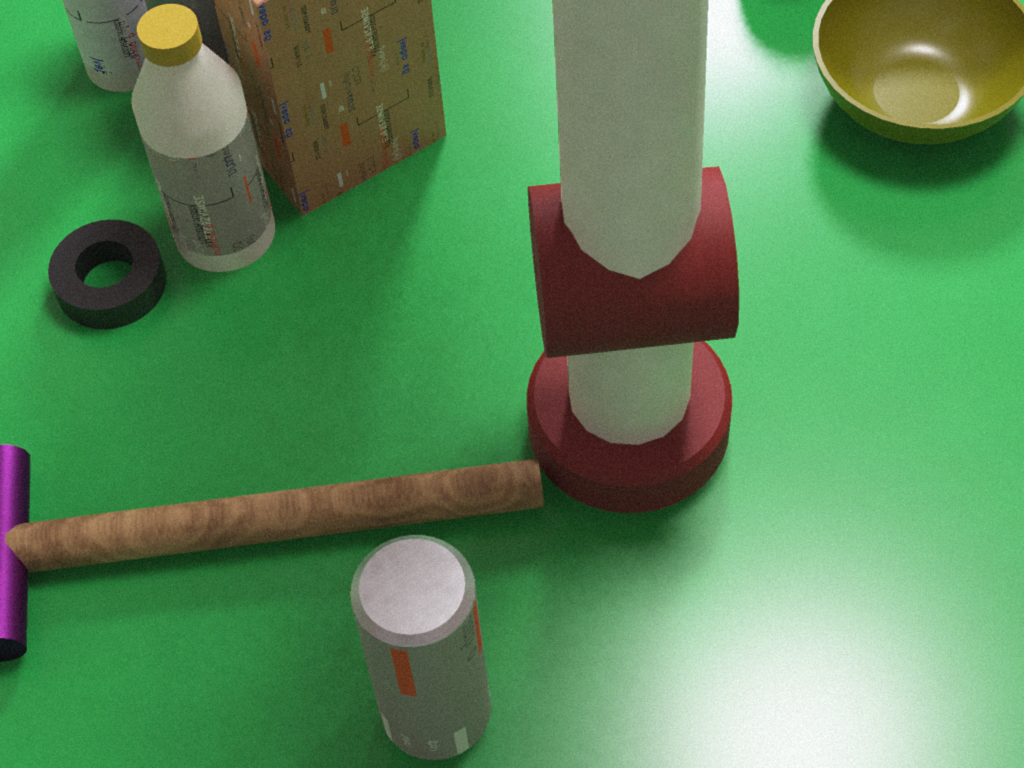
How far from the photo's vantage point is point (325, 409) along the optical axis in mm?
1012

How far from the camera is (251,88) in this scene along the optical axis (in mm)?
1032

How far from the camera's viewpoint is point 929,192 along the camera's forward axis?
3.518 ft

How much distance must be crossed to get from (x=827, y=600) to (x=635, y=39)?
0.34 m

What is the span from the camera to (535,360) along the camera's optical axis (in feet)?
3.36

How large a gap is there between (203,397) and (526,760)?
270 mm

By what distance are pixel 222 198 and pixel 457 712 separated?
318 mm

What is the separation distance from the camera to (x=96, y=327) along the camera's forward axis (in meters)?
1.05

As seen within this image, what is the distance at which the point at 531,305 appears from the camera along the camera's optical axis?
1.04 meters

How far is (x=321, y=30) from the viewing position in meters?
0.98

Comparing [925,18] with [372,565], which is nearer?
[372,565]

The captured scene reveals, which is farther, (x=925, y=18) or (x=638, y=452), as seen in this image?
(x=925, y=18)

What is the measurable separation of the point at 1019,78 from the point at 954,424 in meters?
0.22

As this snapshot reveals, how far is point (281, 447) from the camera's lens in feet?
3.28

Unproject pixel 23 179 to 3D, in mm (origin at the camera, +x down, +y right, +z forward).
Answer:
(-119, -284, 1107)

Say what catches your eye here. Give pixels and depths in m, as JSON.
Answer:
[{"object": "can", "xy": [423, 645], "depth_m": 0.793}]

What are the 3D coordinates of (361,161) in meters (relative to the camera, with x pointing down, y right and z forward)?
(-0.126, -0.085, 1.079)

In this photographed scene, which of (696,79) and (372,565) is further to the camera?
(372,565)
